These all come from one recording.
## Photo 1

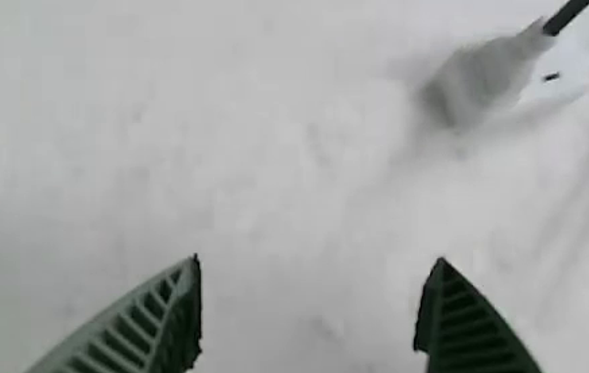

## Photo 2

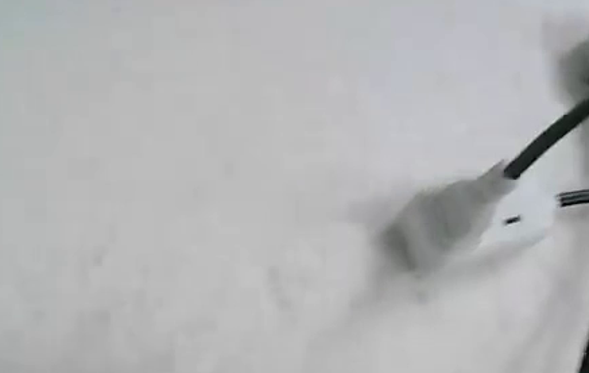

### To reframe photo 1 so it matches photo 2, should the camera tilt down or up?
Up.

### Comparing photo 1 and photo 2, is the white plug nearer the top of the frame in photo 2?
No.

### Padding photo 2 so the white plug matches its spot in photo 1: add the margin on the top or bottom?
Bottom.

